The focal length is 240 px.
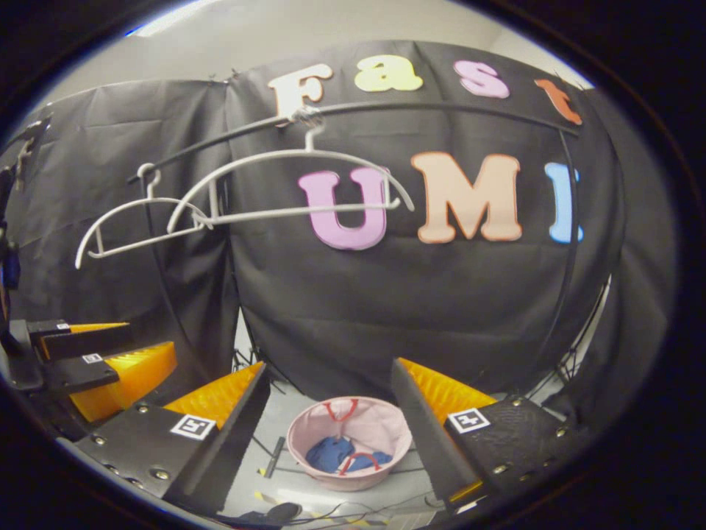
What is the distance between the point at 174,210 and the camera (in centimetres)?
60.6

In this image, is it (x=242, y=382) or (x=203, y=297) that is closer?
(x=242, y=382)

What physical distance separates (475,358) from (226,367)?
105.8 centimetres

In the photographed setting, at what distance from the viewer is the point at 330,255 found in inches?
31.62

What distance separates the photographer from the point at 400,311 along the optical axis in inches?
30.97

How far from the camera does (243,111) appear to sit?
2.367 feet

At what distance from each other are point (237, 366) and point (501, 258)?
1328mm

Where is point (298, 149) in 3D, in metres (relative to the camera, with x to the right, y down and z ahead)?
(-0.179, -0.465, 0.724)

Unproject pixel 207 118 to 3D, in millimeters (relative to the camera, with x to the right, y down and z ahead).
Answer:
(-586, -722, 660)

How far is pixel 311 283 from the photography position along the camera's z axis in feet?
2.78

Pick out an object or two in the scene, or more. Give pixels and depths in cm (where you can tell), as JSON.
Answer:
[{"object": "pink hamper", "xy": [348, 427], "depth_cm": 66.9}, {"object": "blue clothes", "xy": [336, 454]}]

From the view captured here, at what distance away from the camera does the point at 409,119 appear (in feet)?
1.97

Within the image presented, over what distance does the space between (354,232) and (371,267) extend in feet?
0.47

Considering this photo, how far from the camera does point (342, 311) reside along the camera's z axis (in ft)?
2.77

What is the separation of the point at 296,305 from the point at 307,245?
0.887 ft

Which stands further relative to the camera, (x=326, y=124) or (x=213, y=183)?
(x=326, y=124)

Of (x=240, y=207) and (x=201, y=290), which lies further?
(x=240, y=207)

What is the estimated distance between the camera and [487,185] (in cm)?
59.1
